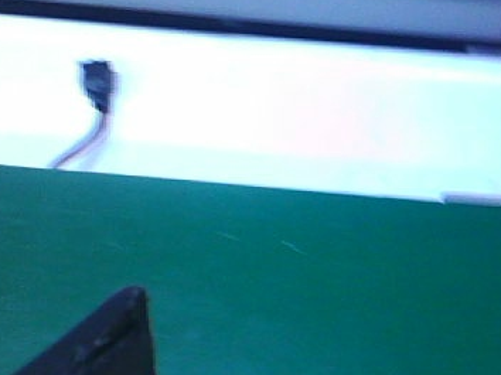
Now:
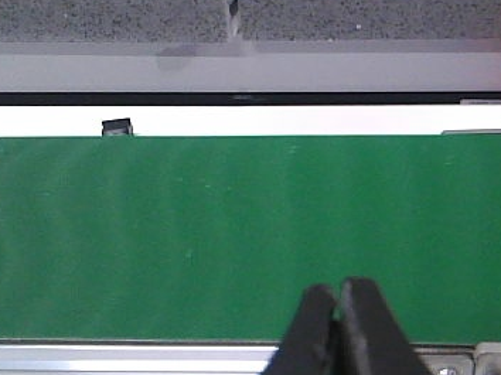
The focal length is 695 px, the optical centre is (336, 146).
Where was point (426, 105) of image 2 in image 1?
[428, 49]
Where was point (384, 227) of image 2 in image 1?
[369, 349]
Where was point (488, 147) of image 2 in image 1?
[486, 226]
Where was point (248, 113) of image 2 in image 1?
[233, 48]
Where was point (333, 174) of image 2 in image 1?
[322, 258]
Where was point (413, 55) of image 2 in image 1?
[421, 3]
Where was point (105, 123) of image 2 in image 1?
[81, 67]
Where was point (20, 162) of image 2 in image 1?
out of view
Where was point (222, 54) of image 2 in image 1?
out of view
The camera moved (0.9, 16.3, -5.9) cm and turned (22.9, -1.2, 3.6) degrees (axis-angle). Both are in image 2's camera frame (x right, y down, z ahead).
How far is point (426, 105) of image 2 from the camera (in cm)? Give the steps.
In image 1: (428, 49)
Lens distortion: small
With the camera's turn undone = (428, 49) rotated by (-22.9, 1.2, -3.6) degrees = (448, 325)
Parallax in y = 325 − 105 = 220 px
Pixels from centre = 325 − 146 = 179 px
Depth = (focal length × move down − pixels from centre × move ahead) ÷ parallax = (695 × 16.3 − 179 × (-5.9)) ÷ 220 = (11328.5 − (-1056.1)) ÷ 220 = 12384.6 ÷ 220 = 56.3 cm
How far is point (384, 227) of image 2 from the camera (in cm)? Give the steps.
In image 1: (369, 349)
Lens distortion: small
With the camera's turn undone = (369, 349) rotated by (-22.9, 1.2, -3.6) degrees = (419, 709)
Parallax in y = 709 − 227 = 482 px
Pixels from centre = 709 − 146 = 563 px
Depth = (focal length × move down − pixels from centre × move ahead) ÷ parallax = (695 × 16.3 − 563 × (-5.9)) ÷ 482 = (11328.5 − (-3321.7)) ÷ 482 = 14650.2 ÷ 482 = 30.4 cm
